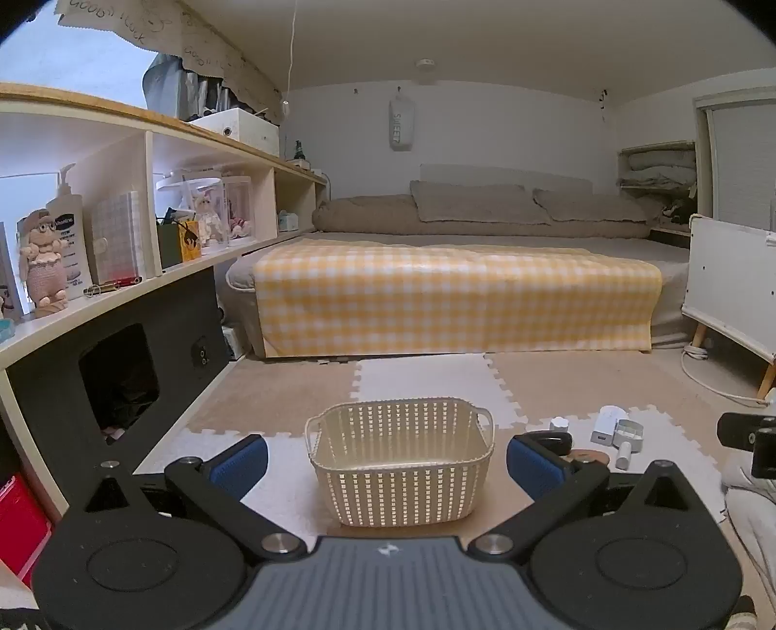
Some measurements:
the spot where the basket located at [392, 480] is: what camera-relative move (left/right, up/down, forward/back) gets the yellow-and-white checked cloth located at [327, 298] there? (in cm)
13.1 cm right, 23.6 cm down and 42.3 cm back
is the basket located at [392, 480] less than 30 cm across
yes
